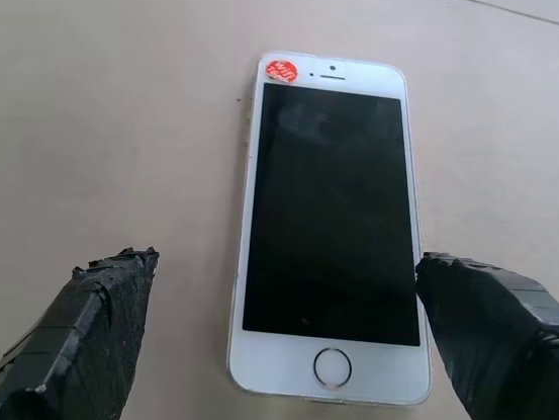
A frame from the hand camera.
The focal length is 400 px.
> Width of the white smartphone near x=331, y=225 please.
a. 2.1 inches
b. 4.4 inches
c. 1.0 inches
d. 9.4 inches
a. 2.1 inches
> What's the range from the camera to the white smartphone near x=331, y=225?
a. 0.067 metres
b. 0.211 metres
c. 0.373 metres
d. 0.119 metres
d. 0.119 metres
